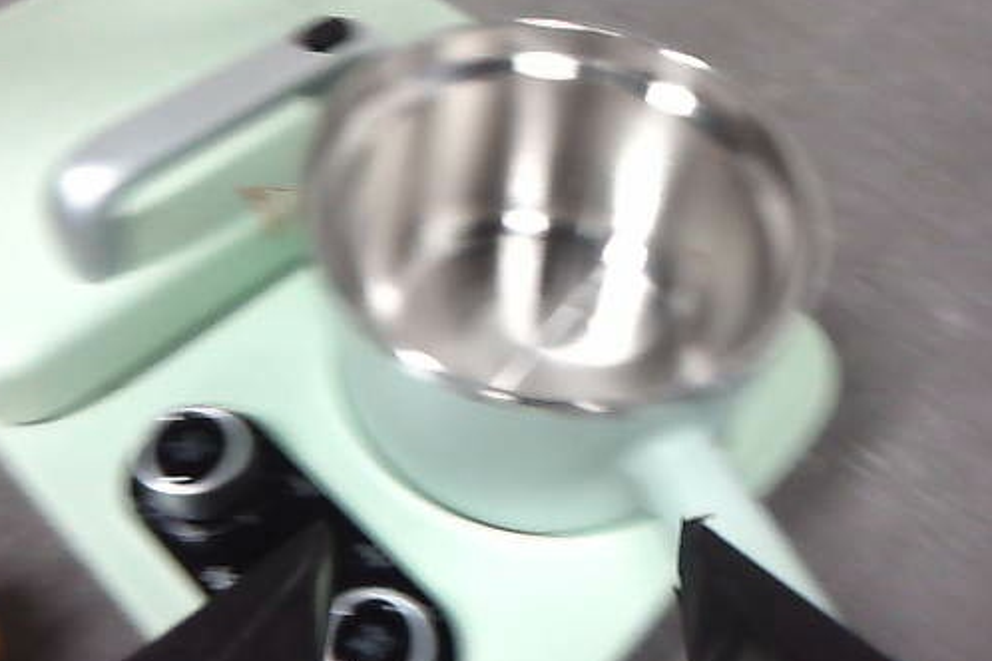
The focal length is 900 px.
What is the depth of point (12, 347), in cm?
29.0
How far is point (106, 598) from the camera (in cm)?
33.2
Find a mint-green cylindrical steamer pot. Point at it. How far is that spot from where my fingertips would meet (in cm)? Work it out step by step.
Where the fingertips would meet: pixel (511, 553), depth ≈ 12.3 cm
Mint-green cylindrical steamer pot: pixel (570, 235), depth ≈ 33.5 cm
Ahead = object depth - fingertip depth = 33.5 - 12.3 = 21.2 cm
Right of the fingertips ≈ 2.4 cm
Down from the fingertips ≈ -6.8 cm
Distance = √(ahead² + right² + down²) = √(21.2² + 2.4² + (-6.8)²) = 22.4 cm
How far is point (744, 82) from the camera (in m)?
0.526
